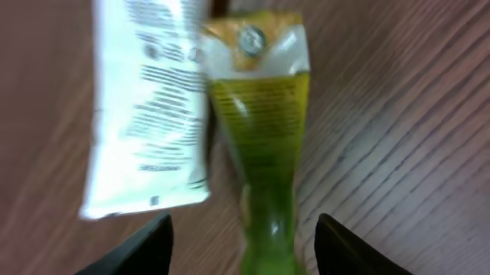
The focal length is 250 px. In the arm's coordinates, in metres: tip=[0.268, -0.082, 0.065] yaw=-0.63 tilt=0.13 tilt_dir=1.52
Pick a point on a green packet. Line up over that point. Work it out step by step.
Green packet: at (254, 43)
Where the gripper would land: (245, 199)
Gap right in the picture ≈ 0.003 m
Gap up in the picture ≈ 0.068 m
Picture right, in the arm's axes = (cos(yaw), sin(yaw)) = (cos(-0.63), sin(-0.63)) = (0.808, -0.589)
Picture up, in the arm's axes = (-sin(yaw), cos(yaw)) = (0.589, 0.808)
Move = gap right * picture right + gap up * picture up = 0.003 * (0.808, -0.589) + 0.068 * (0.589, 0.808) = (0.042, 0.053) m
Target = tip + move = (0.268, -0.082) + (0.042, 0.053) = (0.310, -0.029) m
Length of the move = sqrt(0.042^2 + 0.053^2) = 0.068 m
Lined up already (within 0.02 m)? 0.068 >= 0.02, so no
